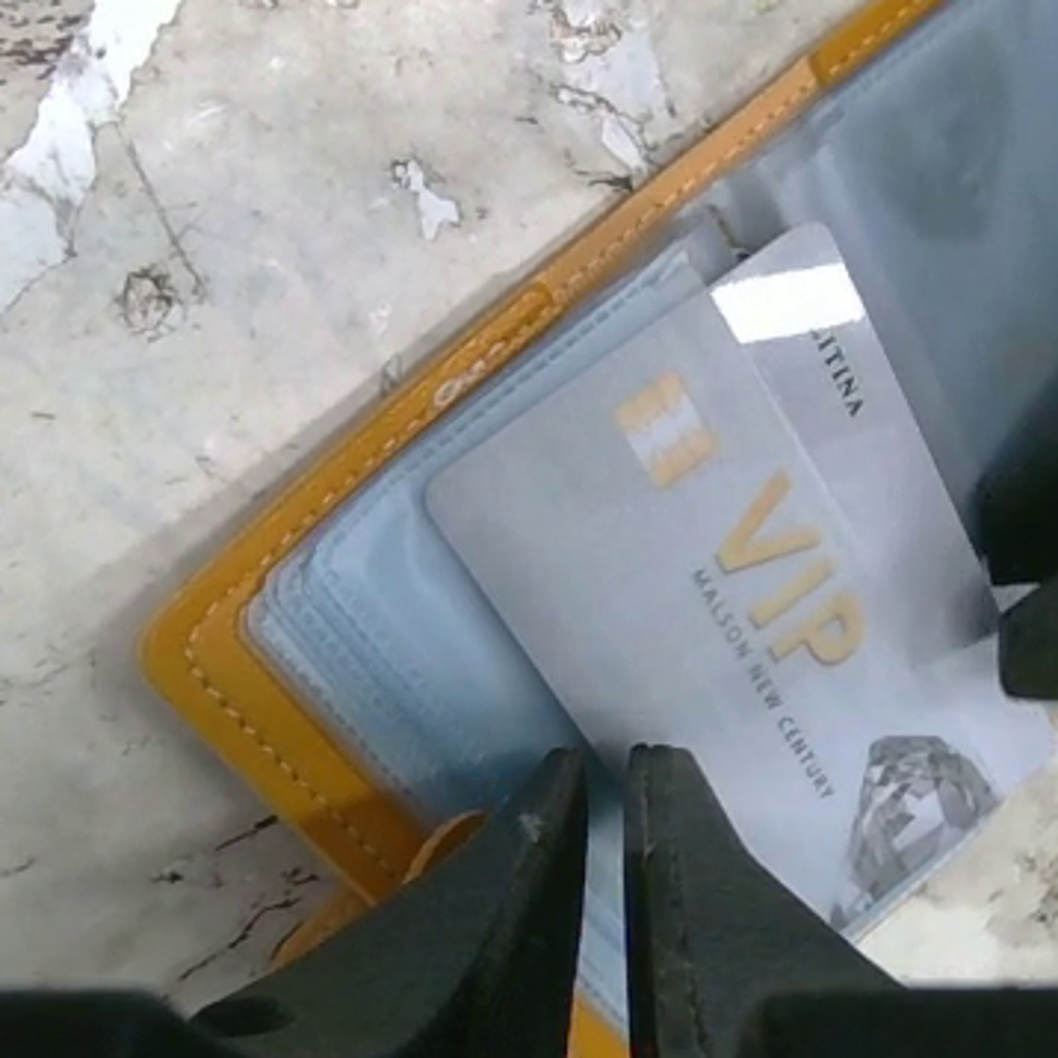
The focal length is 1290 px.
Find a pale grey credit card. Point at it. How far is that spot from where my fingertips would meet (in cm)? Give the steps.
Where the fingertips would meet: pixel (605, 773), depth ~ 14.9 cm
Pale grey credit card: pixel (737, 633), depth ~ 15.3 cm
Forward = object depth - fingertip depth = 15.3 - 14.9 = 0.4 cm
Right of the fingertips ~ 1.5 cm
Down from the fingertips ~ -1.6 cm
Total distance = sqrt(forward**2 + right**2 + down**2) = sqrt(0.4**2 + 1.5**2 + (-1.6)**2) = 2.2 cm
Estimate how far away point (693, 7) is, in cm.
14.3
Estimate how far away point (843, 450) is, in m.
0.153
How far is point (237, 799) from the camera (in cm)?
13.9
